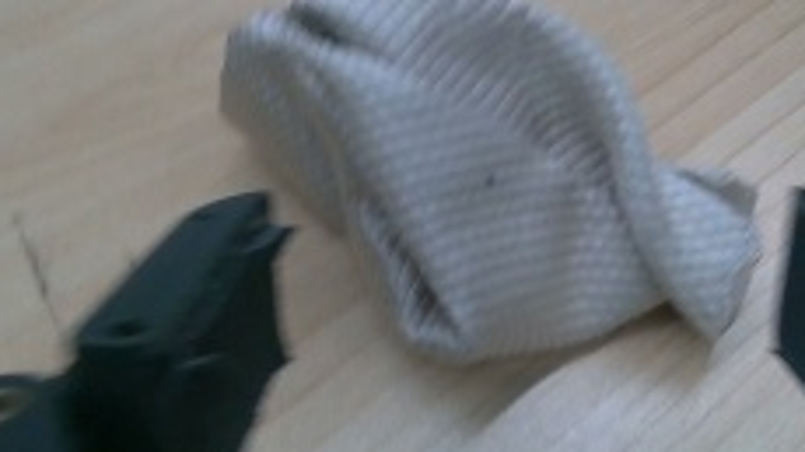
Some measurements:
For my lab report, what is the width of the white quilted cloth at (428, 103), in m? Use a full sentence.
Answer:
The width of the white quilted cloth at (428, 103) is 0.065 m.
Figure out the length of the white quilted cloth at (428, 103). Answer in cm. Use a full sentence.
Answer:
Measured along its longest side, the white quilted cloth at (428, 103) is about 9.5 cm.
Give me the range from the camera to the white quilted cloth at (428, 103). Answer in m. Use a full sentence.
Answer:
From the viewpoint of this photo, the white quilted cloth at (428, 103) is 0.142 m away.
